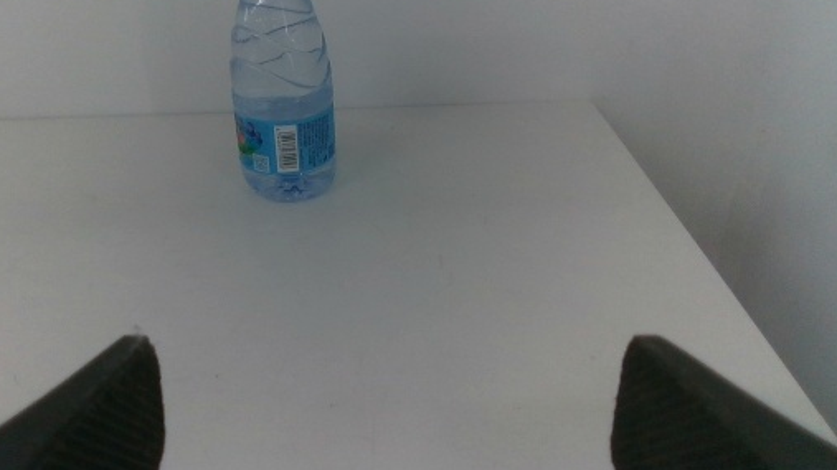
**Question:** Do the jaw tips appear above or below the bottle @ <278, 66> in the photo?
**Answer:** In the photo, the jaw tips are below the bottle @ <278, 66>.

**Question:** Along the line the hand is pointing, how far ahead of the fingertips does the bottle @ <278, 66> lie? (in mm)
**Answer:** Looking down the gripper's axis, the fingertips are behind the bottle @ <278, 66> by 359mm.

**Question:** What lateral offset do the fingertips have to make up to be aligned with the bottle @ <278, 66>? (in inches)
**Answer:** Relative to the jaws, the side-to-side position of the bottle @ <278, 66> is 2.0in to the left.

